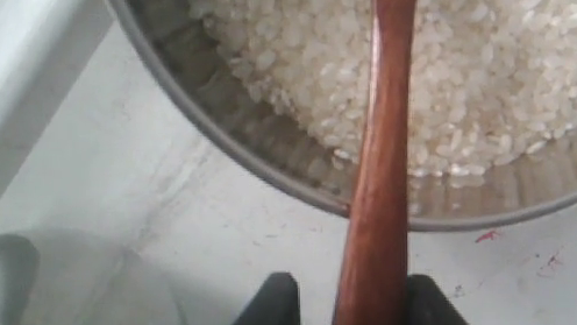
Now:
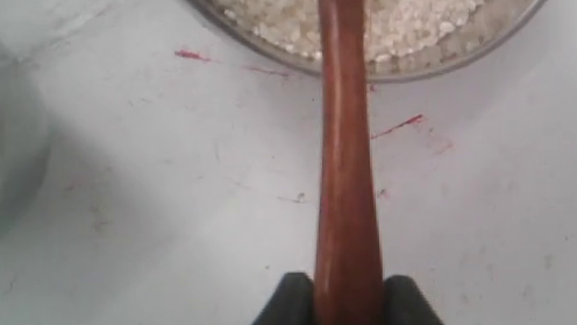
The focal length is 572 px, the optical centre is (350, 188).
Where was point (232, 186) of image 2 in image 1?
hidden
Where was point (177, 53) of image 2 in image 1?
hidden
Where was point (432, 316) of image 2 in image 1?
on the gripper
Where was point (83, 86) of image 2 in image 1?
[205, 241]
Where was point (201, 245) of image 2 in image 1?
out of view
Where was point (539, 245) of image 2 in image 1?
out of view
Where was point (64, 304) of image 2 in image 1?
out of view
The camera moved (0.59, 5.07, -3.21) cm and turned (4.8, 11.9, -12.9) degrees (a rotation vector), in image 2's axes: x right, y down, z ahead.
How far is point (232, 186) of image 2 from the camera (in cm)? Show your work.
Same point in image 1: hidden, so can't triangulate
Depth ≈ 22.3 cm
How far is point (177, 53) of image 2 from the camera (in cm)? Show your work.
Same point in image 1: hidden, so can't triangulate
Depth ≈ 20.8 cm
